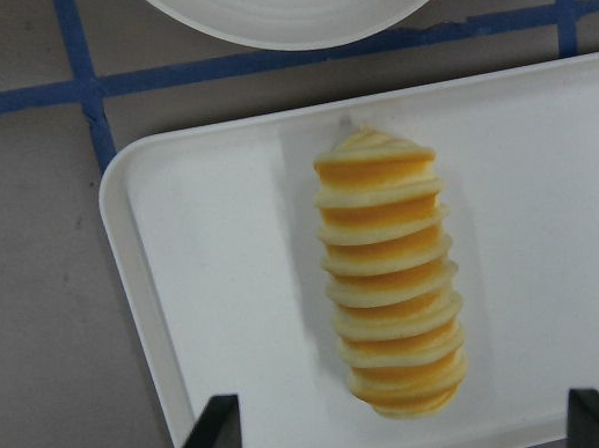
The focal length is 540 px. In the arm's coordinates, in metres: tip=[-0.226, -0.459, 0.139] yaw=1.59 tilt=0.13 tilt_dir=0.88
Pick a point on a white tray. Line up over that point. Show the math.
White tray: pixel (565, 221)
Where the gripper would land: (365, 291)
Gap right in the image ≈ 0.116 m
Gap up in the image ≈ 0.021 m
Image right, in the arm's axes = (cos(yaw), sin(yaw)) = (cos(1.59), sin(1.59)) = (-0.019, 1.000)
Image up, in the arm's axes = (-sin(yaw), cos(yaw)) = (-1.000, -0.019)
Move = gap right * image right + gap up * image up = 0.116 * (-0.019, 1.000) + 0.021 * (-1.000, -0.019) = (-0.023, 0.116) m
Goal = tip + move = (-0.226, -0.459) + (-0.023, 0.116) = (-0.249, -0.343) m
Distance to move = sqrt((-0.023)^2 + 0.116^2) = 0.118 m
Lined up already (within 0.02 m)? 0.118 >= 0.02, so no
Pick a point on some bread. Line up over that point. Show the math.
Bread: pixel (387, 289)
Where the gripper would land: (365, 291)
Gap right in the image ≈ 0.011 m
Gap up in the image ≈ 0.002 m
Image right, in the arm's axes = (cos(yaw), sin(yaw)) = (cos(1.59), sin(1.59)) = (-0.019, 1.000)
Image up, in the arm's axes = (-sin(yaw), cos(yaw)) = (-1.000, -0.019)
Move = gap right * image right + gap up * image up = 0.011 * (-0.019, 1.000) + 0.002 * (-1.000, -0.019) = (-0.002, 0.011) m
Goal = tip + move = (-0.226, -0.459) + (-0.002, 0.011) = (-0.228, -0.448) m
Distance to move = sqrt((-0.002)^2 + 0.011^2) = 0.011 m
Lined up already (within 0.02 m)? 0.011 < 0.02, so yes
